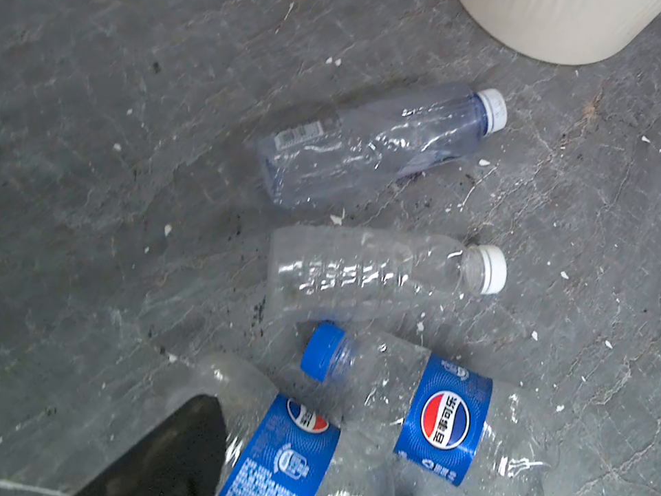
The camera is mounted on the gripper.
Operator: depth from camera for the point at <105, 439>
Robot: roughly 33.1 cm
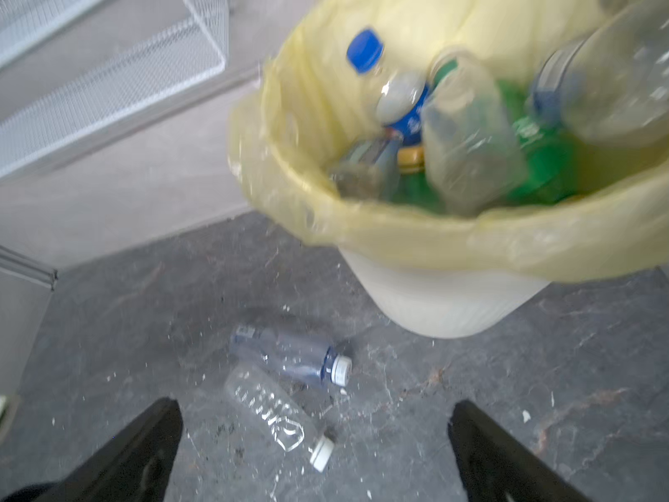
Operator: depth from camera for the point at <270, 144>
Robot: roughly 17.7 cm
